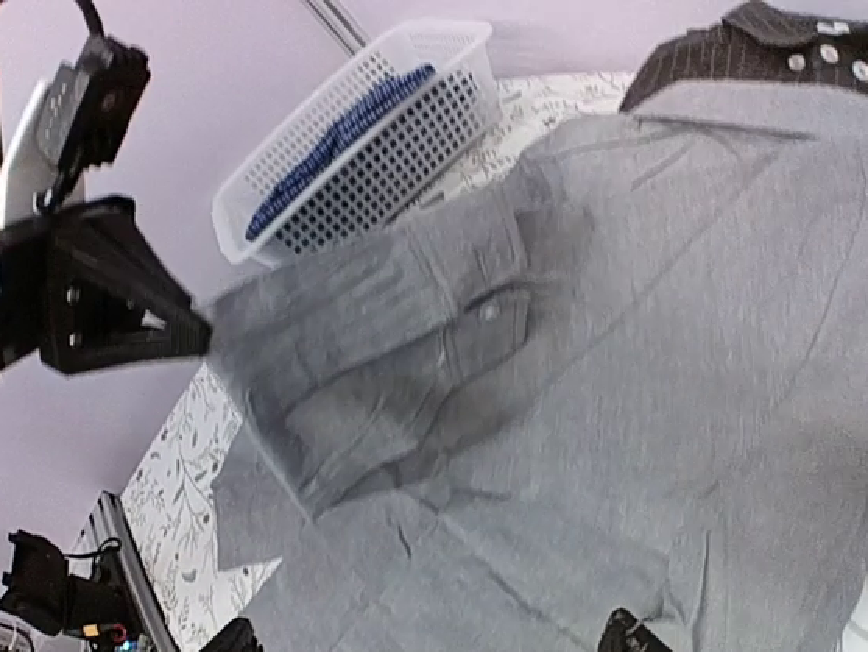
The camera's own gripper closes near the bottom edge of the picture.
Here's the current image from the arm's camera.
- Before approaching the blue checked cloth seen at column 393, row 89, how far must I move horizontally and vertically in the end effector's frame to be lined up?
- 2.4 centimeters to the left, 13.1 centimeters up
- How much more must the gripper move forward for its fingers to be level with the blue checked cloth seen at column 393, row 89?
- roughly 41.9 centimeters
